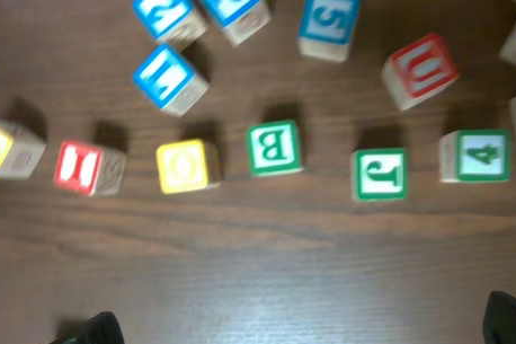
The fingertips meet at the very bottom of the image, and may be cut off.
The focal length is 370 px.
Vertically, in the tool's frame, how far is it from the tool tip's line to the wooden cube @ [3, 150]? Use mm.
Up: 1 millimetre.

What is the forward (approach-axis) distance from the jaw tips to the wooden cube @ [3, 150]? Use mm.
Roughly 162 millimetres.

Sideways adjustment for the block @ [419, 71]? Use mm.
Right: 73 millimetres.

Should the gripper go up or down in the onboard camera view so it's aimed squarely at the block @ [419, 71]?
Up.

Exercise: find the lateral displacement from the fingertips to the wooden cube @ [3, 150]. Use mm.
Left: 194 millimetres.

